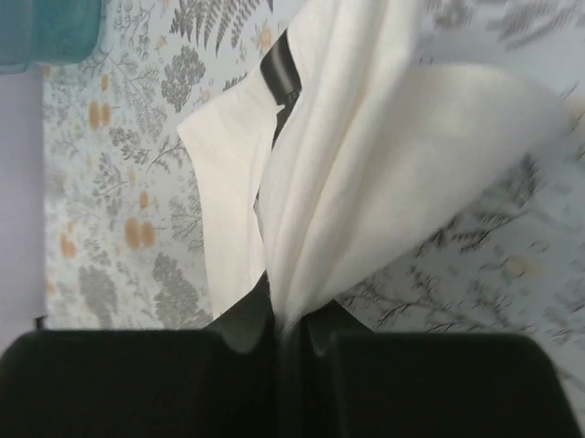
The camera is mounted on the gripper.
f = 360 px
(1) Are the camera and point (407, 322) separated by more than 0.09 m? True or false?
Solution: True
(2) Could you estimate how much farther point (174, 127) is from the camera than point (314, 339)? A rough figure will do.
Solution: The gap is 0.28 m.
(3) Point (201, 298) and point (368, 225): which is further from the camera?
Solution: The farther one is point (201, 298).
